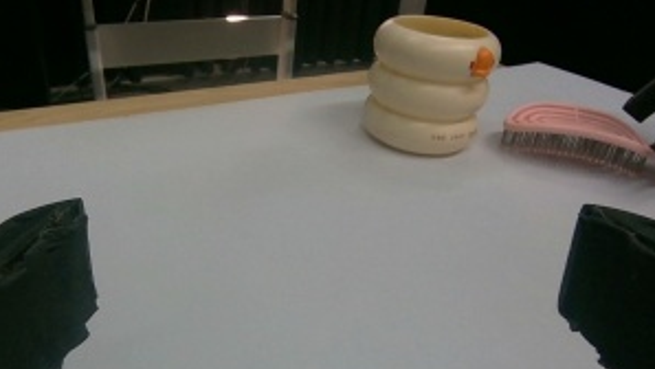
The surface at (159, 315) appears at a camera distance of 230 millimetres.
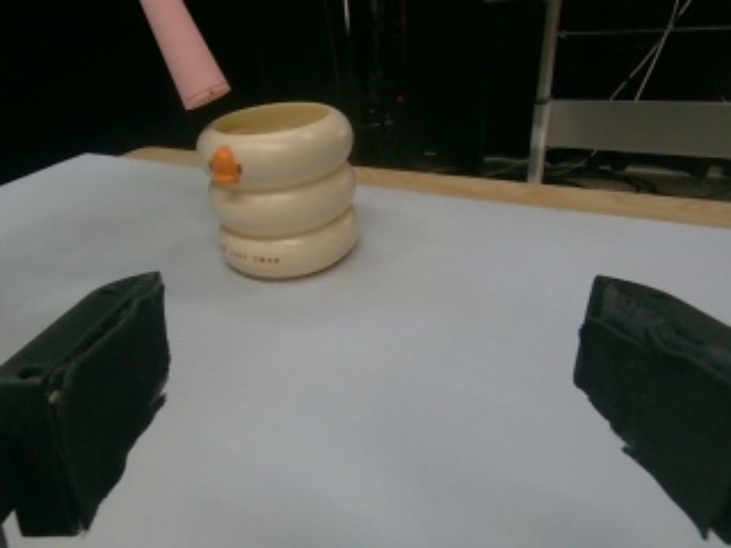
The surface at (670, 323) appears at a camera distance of 76 millimetres.
